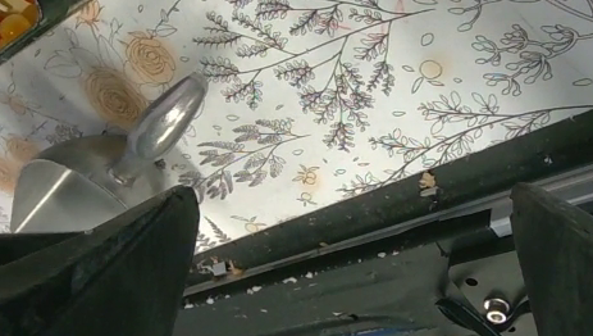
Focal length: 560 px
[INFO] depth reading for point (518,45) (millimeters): 200
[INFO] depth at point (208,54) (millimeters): 262
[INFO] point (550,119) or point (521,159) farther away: point (521,159)
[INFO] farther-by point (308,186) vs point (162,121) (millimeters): 66
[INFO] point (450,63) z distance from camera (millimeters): 216
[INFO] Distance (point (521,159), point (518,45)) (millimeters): 67
